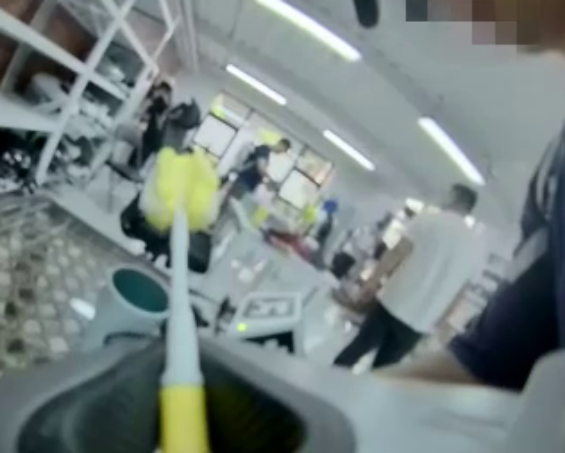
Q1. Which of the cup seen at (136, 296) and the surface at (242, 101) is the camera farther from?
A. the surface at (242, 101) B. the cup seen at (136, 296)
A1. A. the surface at (242, 101)

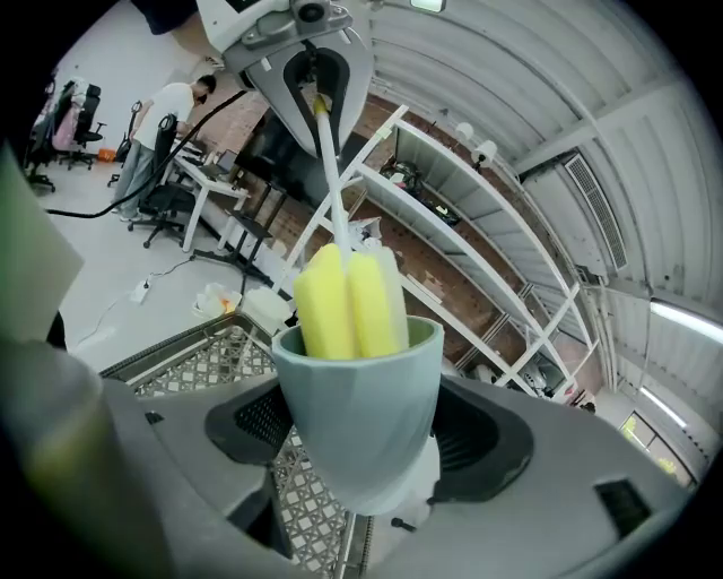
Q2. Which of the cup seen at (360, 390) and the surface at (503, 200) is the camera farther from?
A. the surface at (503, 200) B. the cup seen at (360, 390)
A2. A. the surface at (503, 200)

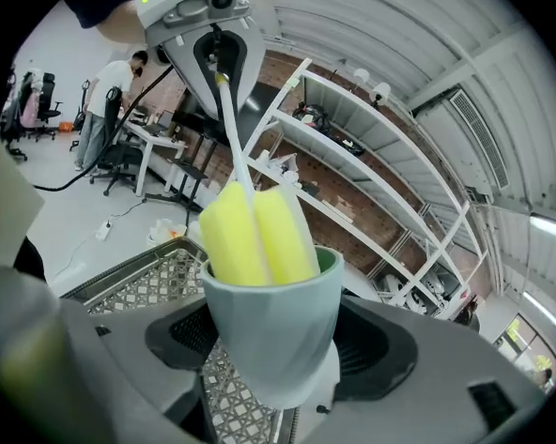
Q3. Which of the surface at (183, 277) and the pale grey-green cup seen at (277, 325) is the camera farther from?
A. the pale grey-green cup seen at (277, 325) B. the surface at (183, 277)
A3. B. the surface at (183, 277)

